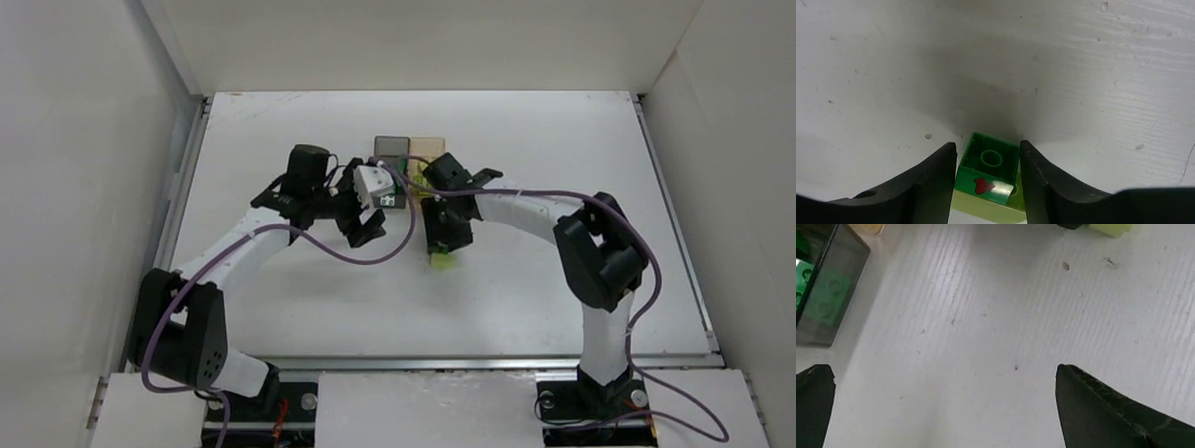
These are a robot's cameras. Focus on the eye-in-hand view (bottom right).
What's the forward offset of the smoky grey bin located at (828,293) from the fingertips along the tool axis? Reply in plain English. In the gripper's forward direction, the gap from the tips to the smoky grey bin located at (828,293) measures 8.6 cm.
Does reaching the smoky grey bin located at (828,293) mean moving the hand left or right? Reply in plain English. The smoky grey bin located at (828,293) lies to the gripper's left.
